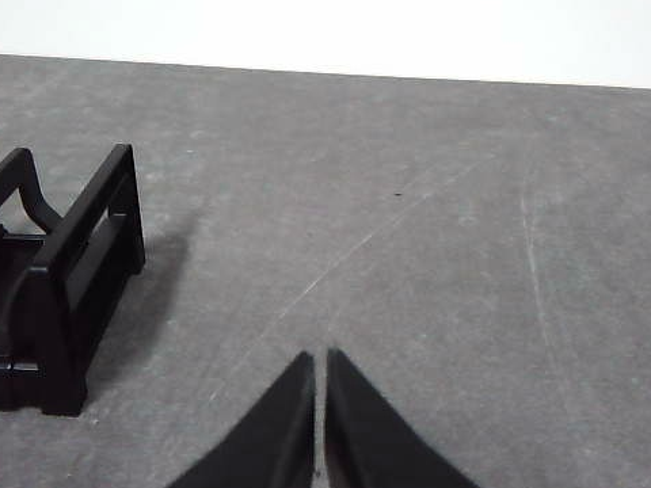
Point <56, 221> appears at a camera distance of 14 inches.
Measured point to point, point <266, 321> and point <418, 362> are 3 inches apart.
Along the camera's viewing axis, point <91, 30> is 27 inches out.
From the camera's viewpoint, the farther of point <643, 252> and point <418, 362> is point <643, 252>.
